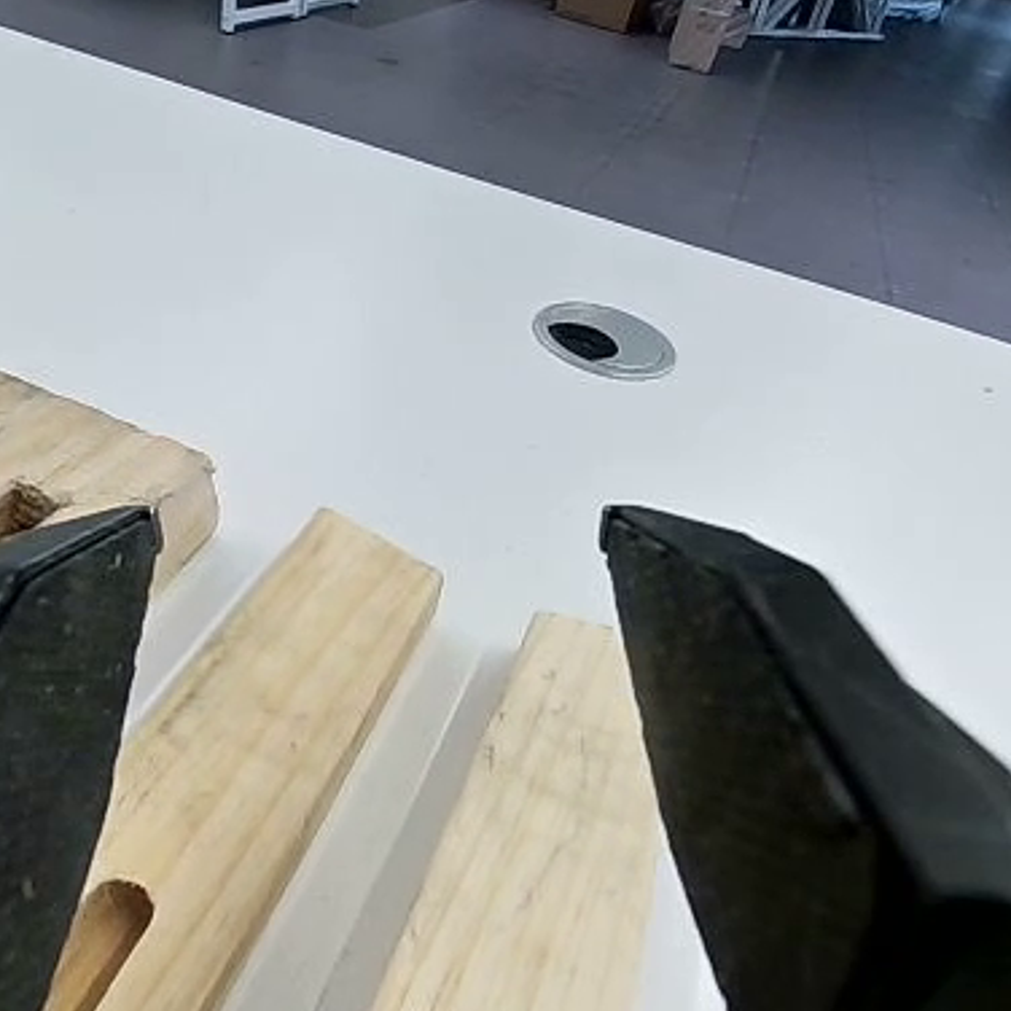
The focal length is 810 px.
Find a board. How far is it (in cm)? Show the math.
Location: (514, 966)
Endpoints: (443, 836), (645, 917)
Span in the image = √((645 − 443)² + (917 − 836)²) = 218 px
Actual span ≈ 3.4 cm
Distance from the camera = focal length × actual span ÷ span in the image = 810 × 3.4 ÷ 218 = 12.6 cm
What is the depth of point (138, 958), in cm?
11.8
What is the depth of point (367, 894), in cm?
15.0
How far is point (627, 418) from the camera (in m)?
0.297
